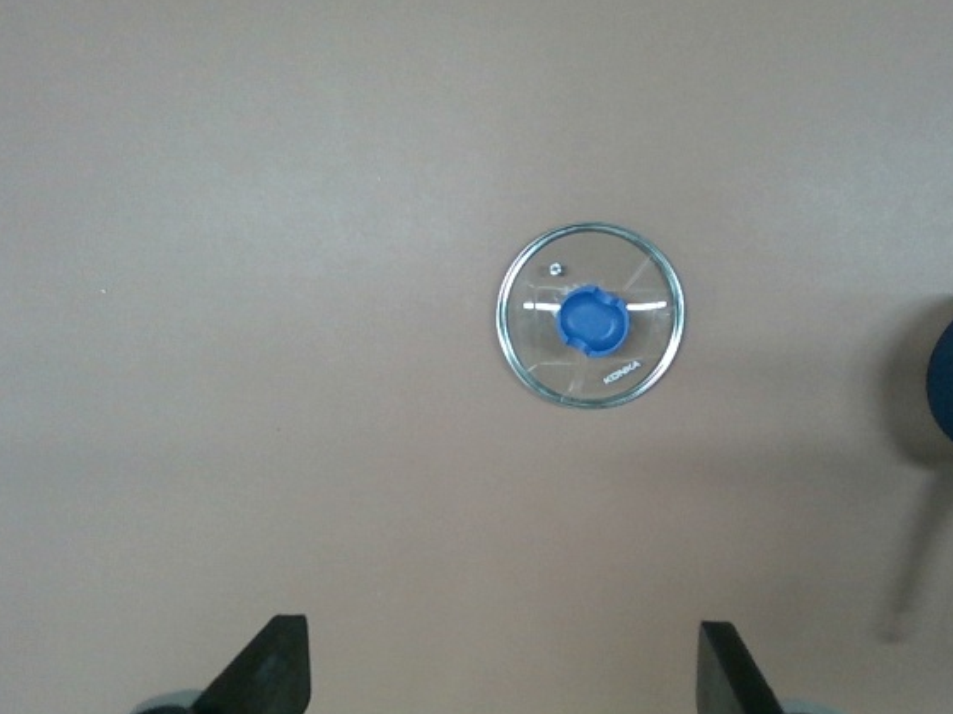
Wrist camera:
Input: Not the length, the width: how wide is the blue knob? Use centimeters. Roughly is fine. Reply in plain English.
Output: 6 cm wide.
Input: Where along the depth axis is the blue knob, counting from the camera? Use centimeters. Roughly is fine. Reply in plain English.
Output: Maybe 57 cm.
